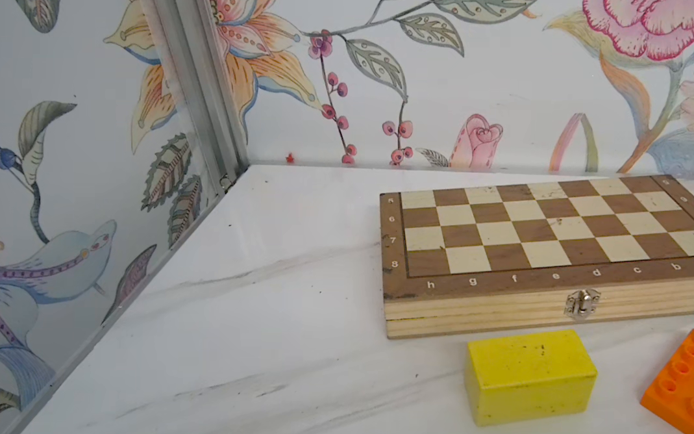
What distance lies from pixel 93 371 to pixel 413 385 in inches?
7.43

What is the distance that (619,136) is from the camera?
422mm

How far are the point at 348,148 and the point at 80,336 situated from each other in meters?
0.294

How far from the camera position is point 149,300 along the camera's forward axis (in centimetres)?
32.5

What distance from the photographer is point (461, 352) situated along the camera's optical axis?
0.245 m

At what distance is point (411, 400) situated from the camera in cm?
22.5

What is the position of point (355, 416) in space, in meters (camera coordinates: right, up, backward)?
(0.005, -0.098, -0.223)

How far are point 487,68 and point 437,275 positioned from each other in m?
0.255

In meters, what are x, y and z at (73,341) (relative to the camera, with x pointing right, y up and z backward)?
(-0.202, -0.091, -0.363)

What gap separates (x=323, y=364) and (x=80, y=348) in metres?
0.219

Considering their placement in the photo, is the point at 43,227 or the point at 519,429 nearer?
the point at 519,429

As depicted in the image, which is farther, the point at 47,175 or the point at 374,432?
the point at 47,175

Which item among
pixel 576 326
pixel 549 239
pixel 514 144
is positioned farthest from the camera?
pixel 514 144

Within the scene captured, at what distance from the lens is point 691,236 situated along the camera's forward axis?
0.260 m

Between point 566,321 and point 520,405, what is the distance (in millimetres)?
76

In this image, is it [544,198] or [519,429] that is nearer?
[519,429]

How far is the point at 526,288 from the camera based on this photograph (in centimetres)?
24.1

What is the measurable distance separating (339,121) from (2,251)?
29.9 centimetres

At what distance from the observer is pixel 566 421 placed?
0.199m

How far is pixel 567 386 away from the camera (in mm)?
192

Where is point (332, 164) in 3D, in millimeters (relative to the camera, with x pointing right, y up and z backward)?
(-12, 54, -521)

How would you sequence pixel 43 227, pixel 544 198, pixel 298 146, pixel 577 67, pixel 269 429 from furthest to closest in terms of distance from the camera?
1. pixel 298 146
2. pixel 577 67
3. pixel 43 227
4. pixel 544 198
5. pixel 269 429

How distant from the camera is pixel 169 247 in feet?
1.531
